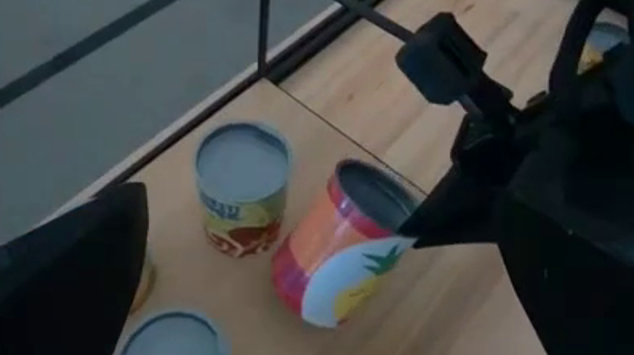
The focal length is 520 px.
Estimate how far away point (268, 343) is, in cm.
34.7
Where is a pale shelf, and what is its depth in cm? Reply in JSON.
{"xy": [250, 311], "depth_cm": 35.9}
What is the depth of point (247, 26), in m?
1.85
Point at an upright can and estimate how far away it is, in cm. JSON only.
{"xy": [244, 192], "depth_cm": 33.1}
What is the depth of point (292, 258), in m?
0.32
